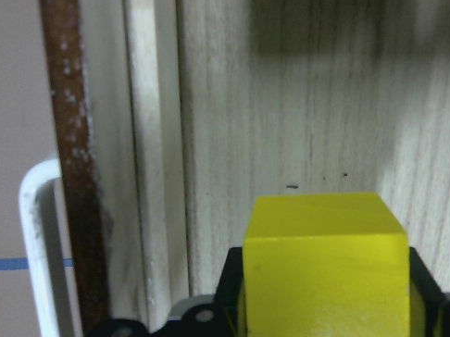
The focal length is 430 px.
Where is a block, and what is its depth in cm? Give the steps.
Position in the image: (324, 263)
Edges: (243, 264), (409, 264)
Apparent span = 409 - 243 = 166 px
True span ~ 5.1 cm
Distance from the camera = focal length * true span / apparent span = 430 * 5.1 / 166 = 13.2 cm
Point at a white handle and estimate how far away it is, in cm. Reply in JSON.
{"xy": [30, 243], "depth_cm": 15.7}
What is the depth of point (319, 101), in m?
0.18
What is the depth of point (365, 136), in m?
0.19
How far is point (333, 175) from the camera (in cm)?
19.6
